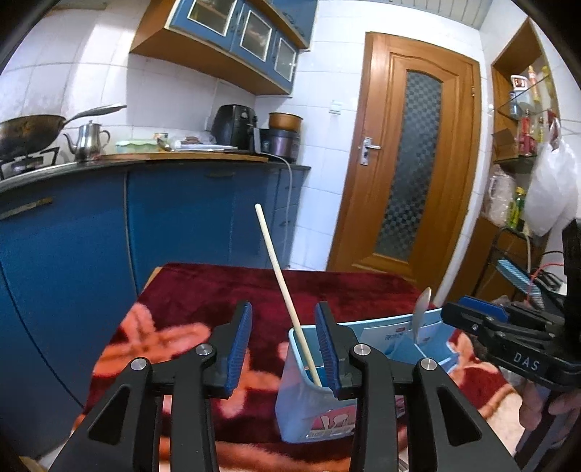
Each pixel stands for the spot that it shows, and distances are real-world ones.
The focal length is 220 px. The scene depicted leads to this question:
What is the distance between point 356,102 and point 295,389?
1579 mm

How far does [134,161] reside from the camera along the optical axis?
0.417 m

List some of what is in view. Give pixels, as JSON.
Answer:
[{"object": "chopstick", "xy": [287, 298]}]

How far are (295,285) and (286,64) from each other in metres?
1.491

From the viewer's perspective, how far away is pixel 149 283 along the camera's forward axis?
12.95 inches

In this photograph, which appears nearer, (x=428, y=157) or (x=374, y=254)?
(x=428, y=157)

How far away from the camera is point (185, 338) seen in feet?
0.802

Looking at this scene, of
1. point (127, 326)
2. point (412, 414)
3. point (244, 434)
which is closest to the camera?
point (412, 414)

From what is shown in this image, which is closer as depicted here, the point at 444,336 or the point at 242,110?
the point at 444,336

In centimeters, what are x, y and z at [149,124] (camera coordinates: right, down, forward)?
(-66.3, -60.2, 81.9)

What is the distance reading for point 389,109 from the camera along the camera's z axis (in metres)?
1.076

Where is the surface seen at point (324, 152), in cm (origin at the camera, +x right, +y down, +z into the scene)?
(26.4, -65.4, 141.4)

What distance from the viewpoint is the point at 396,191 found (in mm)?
1244

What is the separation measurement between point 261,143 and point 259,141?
0.788 feet

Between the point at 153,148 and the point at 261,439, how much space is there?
3.293 feet

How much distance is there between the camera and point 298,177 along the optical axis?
1439 millimetres

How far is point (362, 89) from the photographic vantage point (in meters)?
1.112

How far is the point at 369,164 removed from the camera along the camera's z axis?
4.051 ft
